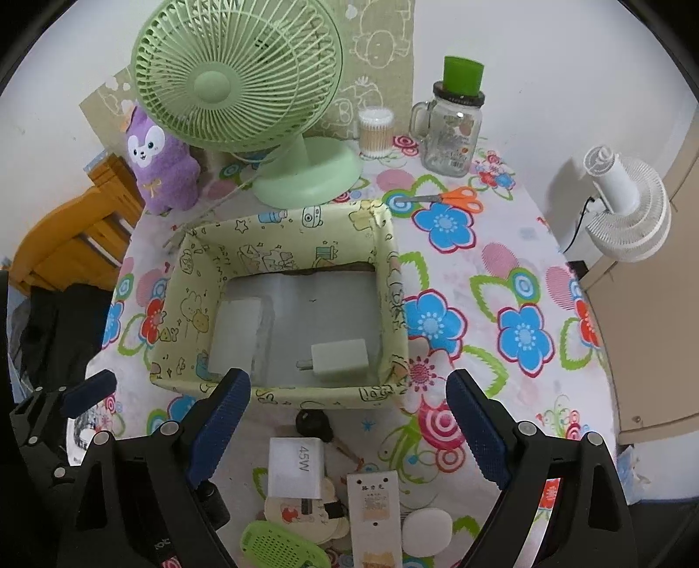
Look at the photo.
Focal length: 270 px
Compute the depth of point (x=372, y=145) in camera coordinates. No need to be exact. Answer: Roughly 0.38 meters.
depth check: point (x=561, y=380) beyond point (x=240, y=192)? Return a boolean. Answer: False
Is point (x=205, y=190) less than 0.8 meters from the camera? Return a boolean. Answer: True
